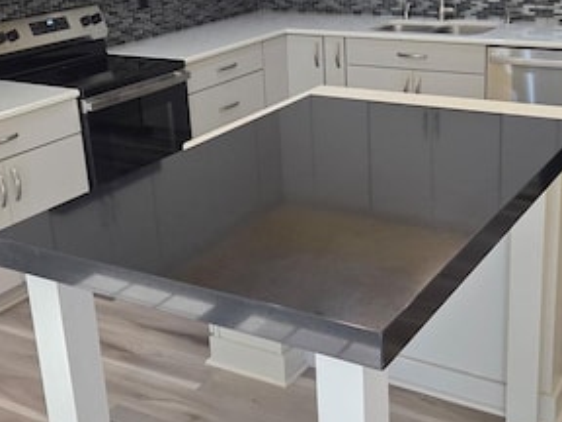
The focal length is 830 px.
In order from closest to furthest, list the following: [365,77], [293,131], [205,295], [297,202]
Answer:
[205,295], [297,202], [293,131], [365,77]

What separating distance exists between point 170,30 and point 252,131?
102 inches

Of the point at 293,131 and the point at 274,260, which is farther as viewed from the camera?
the point at 293,131

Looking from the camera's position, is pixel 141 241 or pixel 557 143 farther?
pixel 557 143

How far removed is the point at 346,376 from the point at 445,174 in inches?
26.1

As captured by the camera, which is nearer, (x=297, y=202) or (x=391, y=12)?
(x=297, y=202)

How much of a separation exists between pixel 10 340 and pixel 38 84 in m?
1.09

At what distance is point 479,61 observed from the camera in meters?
4.11

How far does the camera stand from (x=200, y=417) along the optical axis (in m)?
2.72

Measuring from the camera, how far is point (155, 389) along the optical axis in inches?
114

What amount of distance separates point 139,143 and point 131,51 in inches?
27.1

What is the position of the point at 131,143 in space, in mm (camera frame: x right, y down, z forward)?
(-680, -311, 3796)

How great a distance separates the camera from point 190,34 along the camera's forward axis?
467 cm

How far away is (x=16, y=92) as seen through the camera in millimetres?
3438

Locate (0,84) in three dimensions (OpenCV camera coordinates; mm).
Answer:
(-1206, -546, 3592)

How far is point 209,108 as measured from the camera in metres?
4.21

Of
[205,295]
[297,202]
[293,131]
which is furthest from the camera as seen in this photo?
[293,131]

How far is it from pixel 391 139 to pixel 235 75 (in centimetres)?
227

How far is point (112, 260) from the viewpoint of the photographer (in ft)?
4.99

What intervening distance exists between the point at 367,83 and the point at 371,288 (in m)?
3.20

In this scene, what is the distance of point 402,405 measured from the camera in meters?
2.68

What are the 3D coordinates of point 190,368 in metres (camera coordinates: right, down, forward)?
(-0.32, 0.56, 3.00)

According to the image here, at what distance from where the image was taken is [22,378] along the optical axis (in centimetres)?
301
